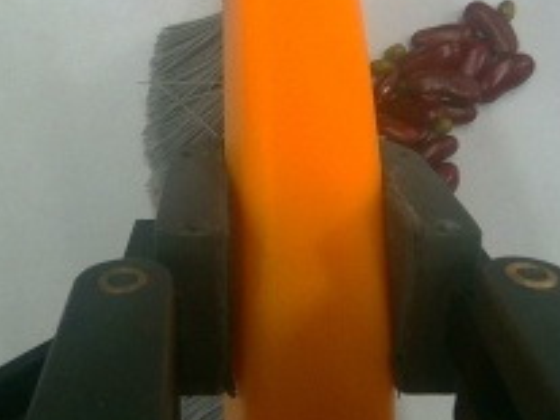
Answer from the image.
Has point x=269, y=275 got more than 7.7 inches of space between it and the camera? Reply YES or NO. NO
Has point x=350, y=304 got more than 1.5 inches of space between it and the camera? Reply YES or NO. YES
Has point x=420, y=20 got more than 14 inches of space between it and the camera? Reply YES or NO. NO
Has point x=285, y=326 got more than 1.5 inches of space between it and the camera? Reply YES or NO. YES
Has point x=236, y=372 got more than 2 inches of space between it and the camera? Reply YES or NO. YES
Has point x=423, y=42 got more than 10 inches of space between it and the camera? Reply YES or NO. NO
